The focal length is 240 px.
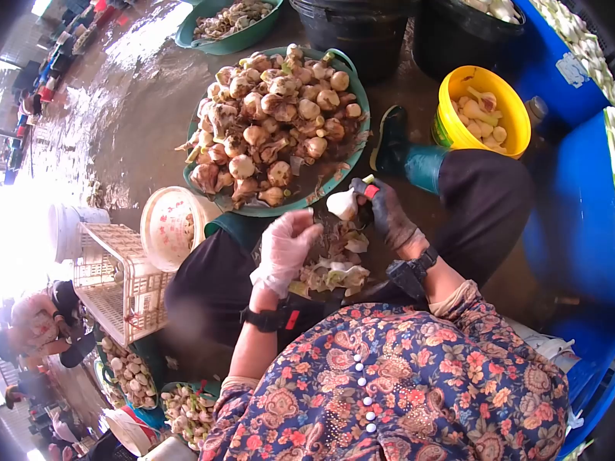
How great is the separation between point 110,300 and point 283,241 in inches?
44.06

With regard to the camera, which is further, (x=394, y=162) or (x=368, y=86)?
(x=368, y=86)

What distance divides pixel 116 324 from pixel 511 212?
4.149 feet

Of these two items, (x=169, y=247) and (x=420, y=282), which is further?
(x=169, y=247)

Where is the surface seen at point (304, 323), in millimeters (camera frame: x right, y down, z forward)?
(-5, 160, 387)

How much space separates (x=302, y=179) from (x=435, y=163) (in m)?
0.39

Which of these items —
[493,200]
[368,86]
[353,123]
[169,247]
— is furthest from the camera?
[368,86]

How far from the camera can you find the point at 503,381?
0.10 metres

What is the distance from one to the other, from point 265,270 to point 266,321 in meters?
0.08

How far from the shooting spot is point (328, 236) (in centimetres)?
71.4

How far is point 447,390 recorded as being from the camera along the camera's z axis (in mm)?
129

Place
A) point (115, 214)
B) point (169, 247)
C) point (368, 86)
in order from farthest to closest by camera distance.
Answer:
1. point (115, 214)
2. point (368, 86)
3. point (169, 247)

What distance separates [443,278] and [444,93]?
425 mm

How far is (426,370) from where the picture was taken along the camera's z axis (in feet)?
0.53

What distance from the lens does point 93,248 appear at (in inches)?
31.38

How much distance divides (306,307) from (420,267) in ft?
0.65

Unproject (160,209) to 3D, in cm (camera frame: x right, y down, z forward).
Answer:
(-48.4, -7.4, 67.2)

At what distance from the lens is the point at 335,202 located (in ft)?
1.28

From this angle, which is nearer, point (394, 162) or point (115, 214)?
point (394, 162)

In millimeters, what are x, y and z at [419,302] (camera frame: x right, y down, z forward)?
(180, 113, 337)

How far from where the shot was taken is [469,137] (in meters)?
0.40

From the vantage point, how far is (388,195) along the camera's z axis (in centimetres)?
35.8

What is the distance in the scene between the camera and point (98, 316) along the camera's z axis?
2.167 feet
